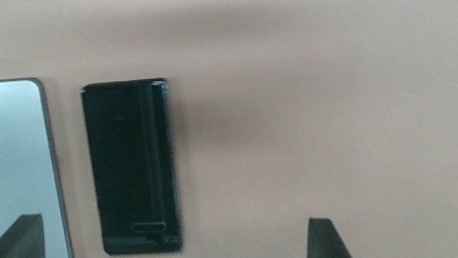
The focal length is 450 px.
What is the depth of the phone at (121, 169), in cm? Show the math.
Actual size ≈ 7.0 cm
Endpoints: (93, 172), (174, 164)
Apparent size = √((174 − 93)² + (172 − 164)²) = 81 px
Depth = focal length × actual size / apparent size = 450 × 7.0 / 81 = 38.9 cm
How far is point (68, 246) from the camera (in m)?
0.40
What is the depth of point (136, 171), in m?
0.38
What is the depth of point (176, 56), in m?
0.37
